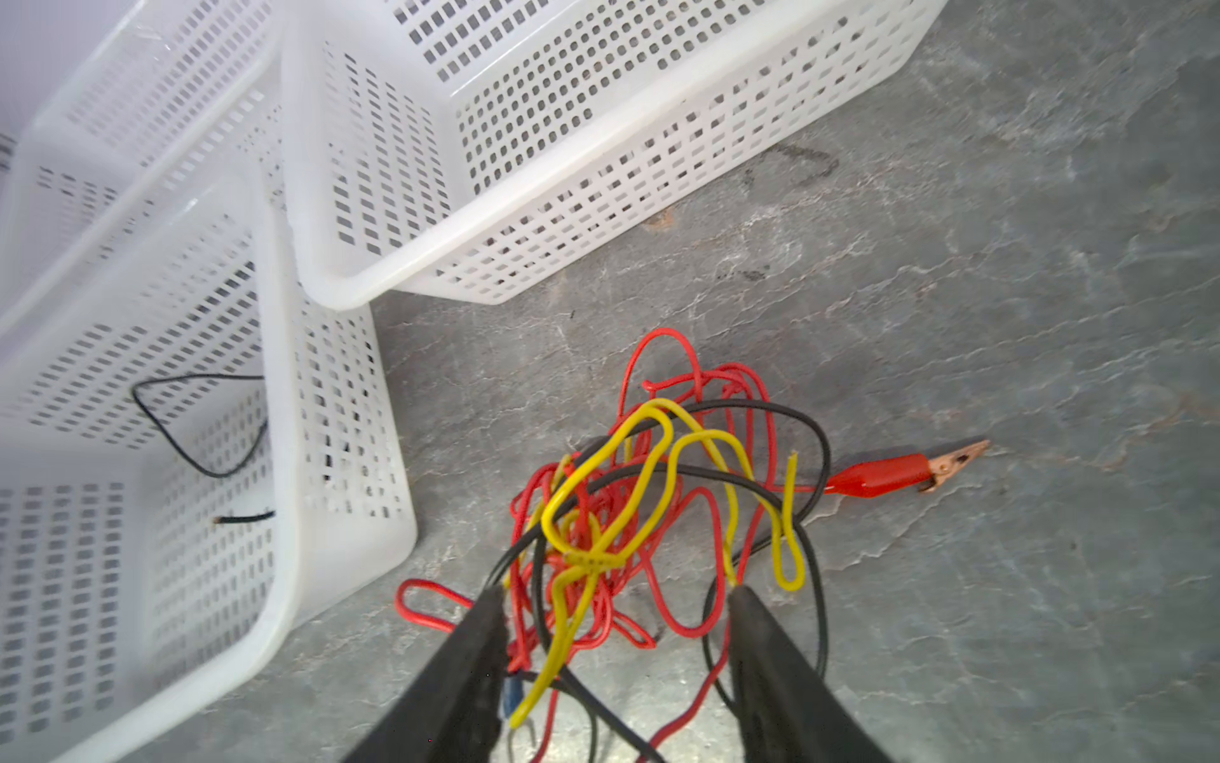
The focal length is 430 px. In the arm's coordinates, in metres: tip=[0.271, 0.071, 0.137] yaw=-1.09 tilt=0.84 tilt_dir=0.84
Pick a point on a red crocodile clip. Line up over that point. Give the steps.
Red crocodile clip: pixel (874, 478)
Spot straight below the gripper: (706, 557)
Offset right in the image: about 0.075 m
Offset up in the image: about 0.032 m
Image right, in the arm's axes = (cos(yaw), sin(yaw)) = (cos(-1.09), sin(-1.09)) = (0.462, -0.887)
Image up, in the arm's axes = (-sin(yaw), cos(yaw)) = (0.887, 0.462)
Move = offset right * image right + offset up * image up = 0.075 * (0.462, -0.887) + 0.032 * (0.887, 0.462) = (0.063, -0.052) m
Goal = tip + move = (0.271, 0.071) + (0.063, -0.052) = (0.334, 0.019) m
Length of the move = sqrt(0.063^2 + (-0.052)^2) = 0.082 m
Lined up to begin with (within 0.02 m)? 0.082 >= 0.02, so no
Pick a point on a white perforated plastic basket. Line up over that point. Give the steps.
White perforated plastic basket: pixel (493, 131)
Spot straight below the gripper: (706, 557)
Offset right in the image: about -0.139 m
Offset up in the image: about 0.277 m
Image right, in the arm's axes = (cos(yaw), sin(yaw)) = (cos(-1.09), sin(-1.09)) = (0.462, -0.887)
Image up, in the arm's axes = (-sin(yaw), cos(yaw)) = (0.887, 0.462)
Move = offset right * image right + offset up * image up = -0.139 * (0.462, -0.887) + 0.277 * (0.887, 0.462) = (0.181, 0.251) m
Goal = tip + move = (0.271, 0.071) + (0.181, 0.251) = (0.452, 0.322) m
Length of the move = sqrt(0.181^2 + 0.251^2) = 0.309 m
Lined up to begin with (within 0.02 m)? 0.309 >= 0.02, so no
